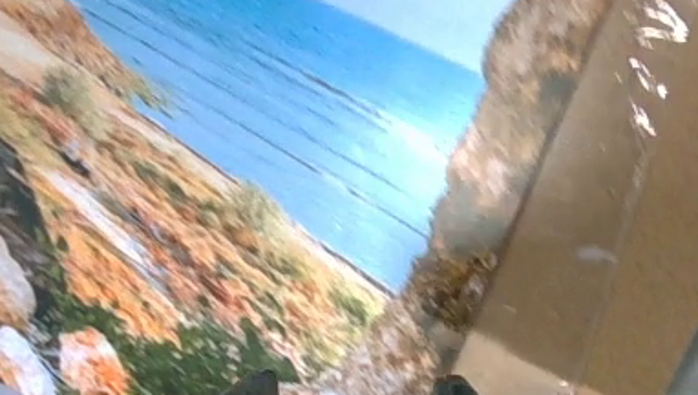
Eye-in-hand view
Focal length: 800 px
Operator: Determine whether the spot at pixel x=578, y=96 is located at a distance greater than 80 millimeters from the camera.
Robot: Yes
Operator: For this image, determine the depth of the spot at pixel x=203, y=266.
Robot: About 200 millimeters
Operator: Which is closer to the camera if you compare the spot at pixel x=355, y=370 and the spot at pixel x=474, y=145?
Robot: The spot at pixel x=474, y=145
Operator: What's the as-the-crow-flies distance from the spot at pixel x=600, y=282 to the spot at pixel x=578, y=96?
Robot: About 35 millimeters
